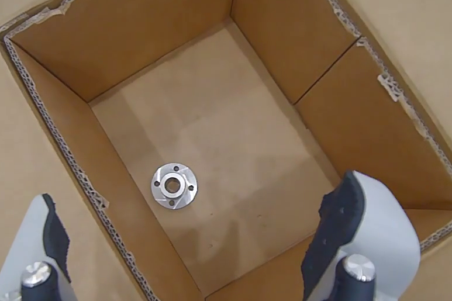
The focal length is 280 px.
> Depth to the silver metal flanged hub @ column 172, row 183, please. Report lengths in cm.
Approx. 34.6 cm.
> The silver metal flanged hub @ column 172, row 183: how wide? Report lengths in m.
Approx. 0.056 m.
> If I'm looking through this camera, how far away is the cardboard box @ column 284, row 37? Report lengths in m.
Approx. 0.273 m.
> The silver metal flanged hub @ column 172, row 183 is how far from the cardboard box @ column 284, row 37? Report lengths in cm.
Approx. 20.3 cm.
